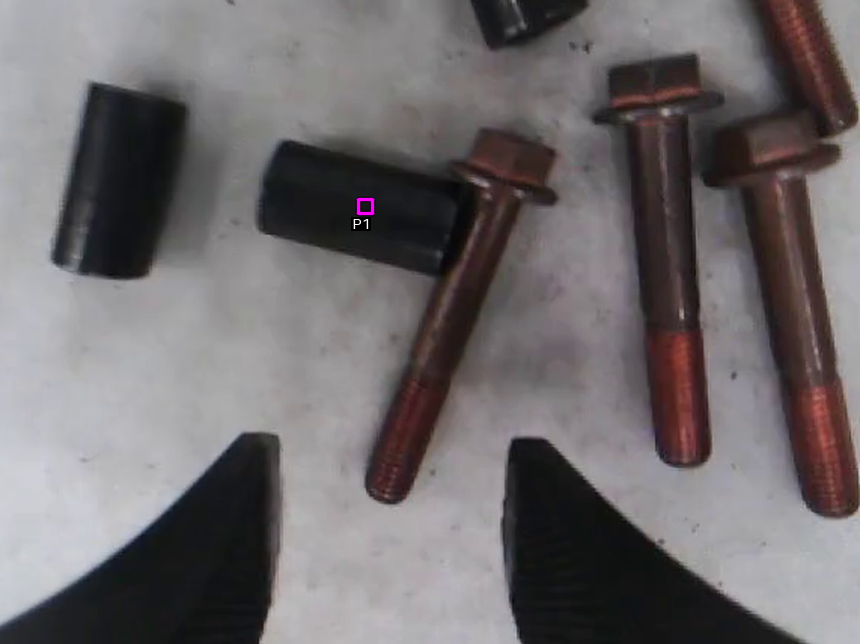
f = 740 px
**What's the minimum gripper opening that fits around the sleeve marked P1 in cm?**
1.7

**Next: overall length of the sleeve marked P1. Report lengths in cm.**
3.6

